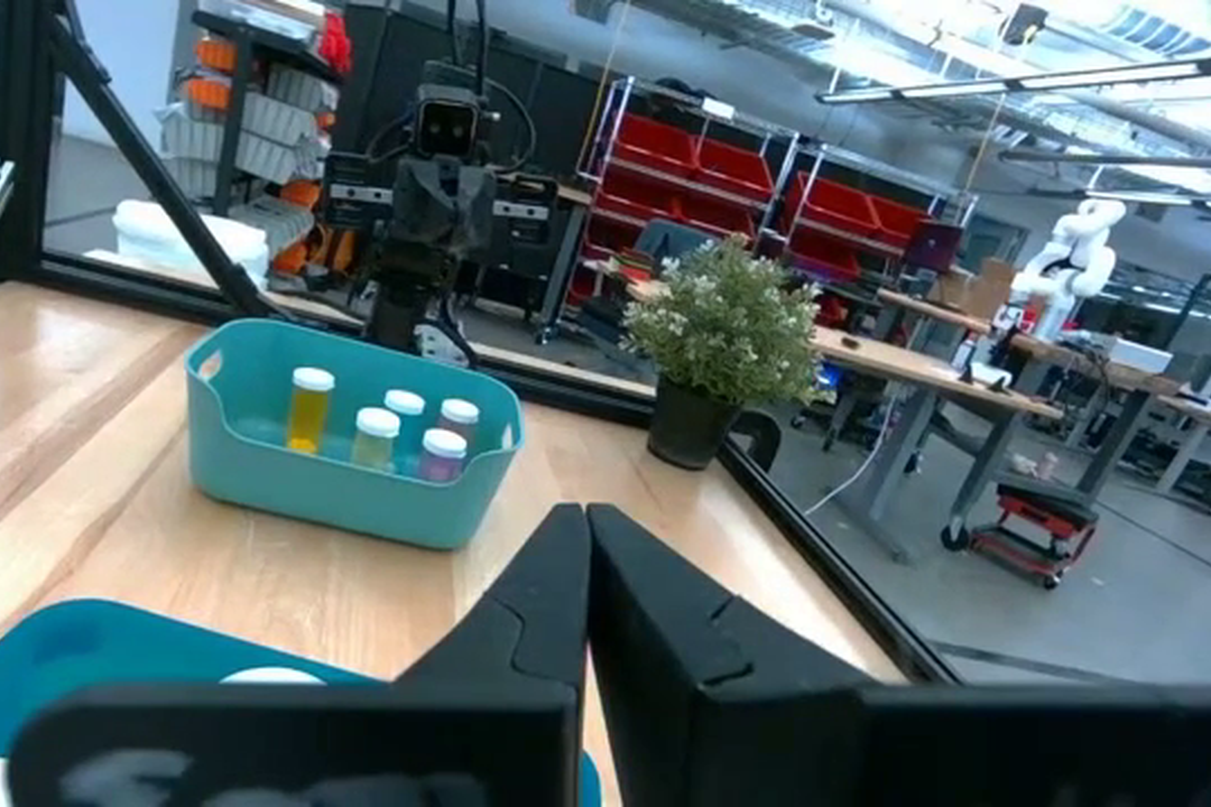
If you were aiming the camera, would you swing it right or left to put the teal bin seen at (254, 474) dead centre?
left

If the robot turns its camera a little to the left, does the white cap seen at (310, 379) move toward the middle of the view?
yes

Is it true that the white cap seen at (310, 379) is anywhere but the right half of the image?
yes

